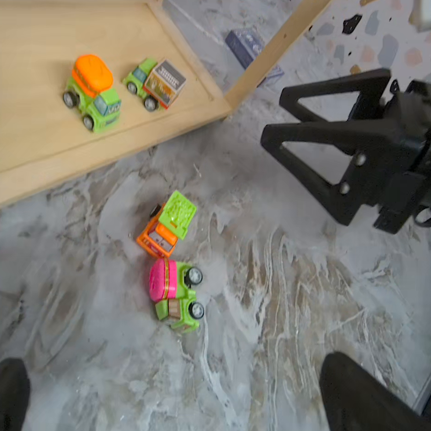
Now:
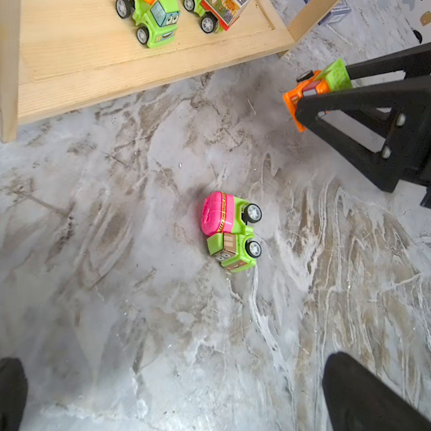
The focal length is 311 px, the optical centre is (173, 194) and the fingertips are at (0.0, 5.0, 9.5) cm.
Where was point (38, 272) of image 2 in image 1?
out of view
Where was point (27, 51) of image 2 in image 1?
out of view
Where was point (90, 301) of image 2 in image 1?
[41, 383]
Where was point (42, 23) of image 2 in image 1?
out of view
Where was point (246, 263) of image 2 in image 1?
[191, 326]
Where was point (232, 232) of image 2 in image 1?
[176, 298]
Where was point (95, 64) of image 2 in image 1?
[44, 152]
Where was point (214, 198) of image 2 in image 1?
[157, 266]
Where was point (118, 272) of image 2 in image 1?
[70, 349]
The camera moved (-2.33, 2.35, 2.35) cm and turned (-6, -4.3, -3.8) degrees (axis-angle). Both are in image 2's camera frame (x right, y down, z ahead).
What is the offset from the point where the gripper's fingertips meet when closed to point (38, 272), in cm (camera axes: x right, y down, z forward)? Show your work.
In image 1: out of view, so can't triangulate
Estimated depth ~ 17.2 cm
Right of the camera ~ -7.5 cm
Down from the camera ~ 4.0 cm
Offset = (right, down, depth) - fingertips = (-7.5, 4.0, 17.2) - (0.0, 5.0, 9.5) = (-7.5, -1.0, 7.7) cm
Between the fingers? no
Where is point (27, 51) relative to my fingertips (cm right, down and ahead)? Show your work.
In image 1: out of view, so can't triangulate
Estimated depth ~ 18.9 cm
Right of the camera ~ -8.9 cm
Down from the camera ~ -8.1 cm
Offset = (right, down, depth) - fingertips = (-8.9, -8.1, 18.9) - (0.0, 5.0, 9.5) = (-8.9, -13.1, 9.4) cm
Between the fingers? no
